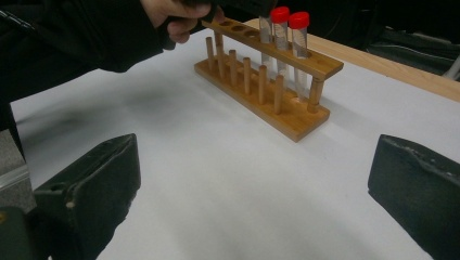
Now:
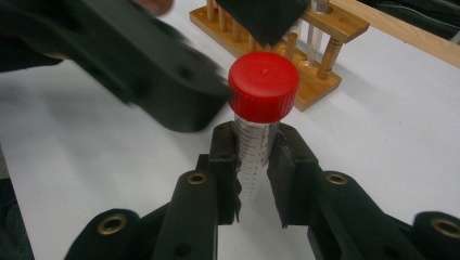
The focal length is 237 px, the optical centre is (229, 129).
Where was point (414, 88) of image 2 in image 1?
[399, 115]
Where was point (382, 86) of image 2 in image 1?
[369, 115]
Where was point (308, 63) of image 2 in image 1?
[299, 99]
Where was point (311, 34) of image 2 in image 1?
[297, 75]
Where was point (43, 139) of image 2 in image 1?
hidden
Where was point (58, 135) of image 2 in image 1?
hidden
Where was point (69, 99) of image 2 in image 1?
[91, 142]
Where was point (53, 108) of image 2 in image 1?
[77, 151]
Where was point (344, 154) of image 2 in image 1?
[337, 178]
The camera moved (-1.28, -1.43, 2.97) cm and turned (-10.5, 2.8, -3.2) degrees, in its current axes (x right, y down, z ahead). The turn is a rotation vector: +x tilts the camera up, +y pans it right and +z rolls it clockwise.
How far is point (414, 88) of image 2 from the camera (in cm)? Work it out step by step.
Match in image 1: (399, 115)
Lens distortion: small
Without the rotation = (399, 115) rotated by (10.5, -2.8, 3.2) degrees = (388, 81)
Shift in x = 388 - 414 = -26 px
Pixels from centre = 388 - 229 = 159 px
Depth = (focal length * move right - pixels from centre * move ahead) / shift = (237 * (-1.28) - 159 * 2.97) / (-26) = (-303.36 - 472.23) / (-26) = -775.59 / (-26) = 29.8 cm
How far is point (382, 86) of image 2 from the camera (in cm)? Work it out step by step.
Match in image 1: (369, 115)
Lens distortion: small
Without the rotation = (369, 115) rotated by (10.5, -2.8, 3.2) degrees = (359, 79)
Shift in x = 359 - 382 = -23 px
Pixels from centre = 359 - 229 = 130 px
Depth = (focal length * move right - pixels from centre * move ahead) / shift = (237 * (-1.28) - 130 * 2.97) / (-23) = (-303.36 - 386.1) / (-23) = -689.46 / (-23) = 30.0 cm
